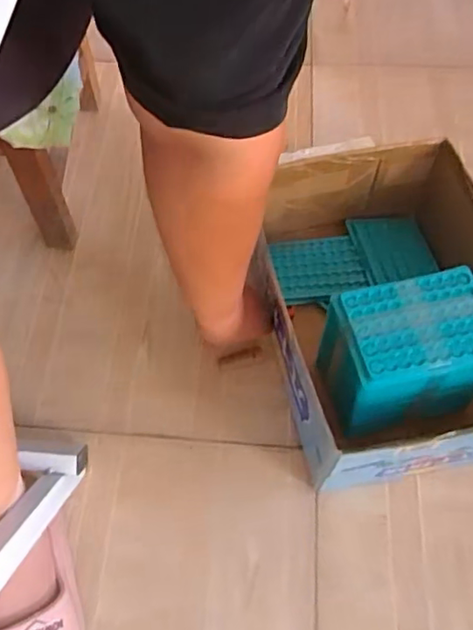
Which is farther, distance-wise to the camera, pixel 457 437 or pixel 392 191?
pixel 392 191

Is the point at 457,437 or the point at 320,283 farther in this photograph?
the point at 320,283

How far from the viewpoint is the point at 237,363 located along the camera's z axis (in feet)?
2.131

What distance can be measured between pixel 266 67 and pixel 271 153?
0.068 m

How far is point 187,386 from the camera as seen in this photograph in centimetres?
63.3

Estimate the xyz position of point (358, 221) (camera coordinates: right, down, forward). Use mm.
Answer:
(147, -115, 710)

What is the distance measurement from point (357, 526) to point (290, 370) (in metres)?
0.165

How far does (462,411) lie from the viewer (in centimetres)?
59.9

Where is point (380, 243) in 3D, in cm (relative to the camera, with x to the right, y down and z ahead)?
(16.7, -8.5, 68.4)

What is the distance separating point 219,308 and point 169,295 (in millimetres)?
195

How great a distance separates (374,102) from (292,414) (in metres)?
0.484

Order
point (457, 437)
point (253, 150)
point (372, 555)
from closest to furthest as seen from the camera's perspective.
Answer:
point (253, 150) → point (457, 437) → point (372, 555)

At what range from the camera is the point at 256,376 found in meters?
0.640

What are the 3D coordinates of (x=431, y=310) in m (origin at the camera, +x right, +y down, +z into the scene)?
(0.169, -0.005, 0.518)

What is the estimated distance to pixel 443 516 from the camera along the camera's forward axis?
579 mm

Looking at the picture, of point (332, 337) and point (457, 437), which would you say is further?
point (332, 337)

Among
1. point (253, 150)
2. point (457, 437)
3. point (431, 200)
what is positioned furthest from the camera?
point (431, 200)

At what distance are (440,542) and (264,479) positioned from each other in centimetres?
17.2

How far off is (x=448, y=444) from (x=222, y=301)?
0.229 meters

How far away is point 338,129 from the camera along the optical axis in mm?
827

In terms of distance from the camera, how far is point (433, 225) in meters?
0.649

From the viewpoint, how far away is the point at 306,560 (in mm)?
555

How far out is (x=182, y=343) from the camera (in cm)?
65.3
